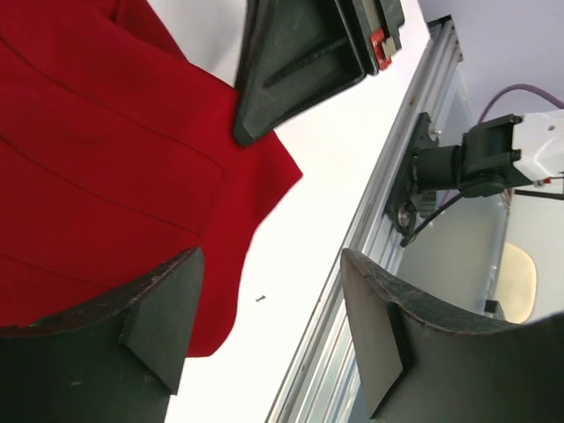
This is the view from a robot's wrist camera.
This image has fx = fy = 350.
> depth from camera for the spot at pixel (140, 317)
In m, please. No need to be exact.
0.09m
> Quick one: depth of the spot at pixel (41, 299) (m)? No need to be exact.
0.18m
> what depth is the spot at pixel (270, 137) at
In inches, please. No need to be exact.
8in
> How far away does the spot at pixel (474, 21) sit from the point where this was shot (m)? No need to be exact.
0.59m
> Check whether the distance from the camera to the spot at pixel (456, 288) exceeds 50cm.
Yes
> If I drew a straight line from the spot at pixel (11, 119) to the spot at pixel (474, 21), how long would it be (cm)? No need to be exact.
69cm
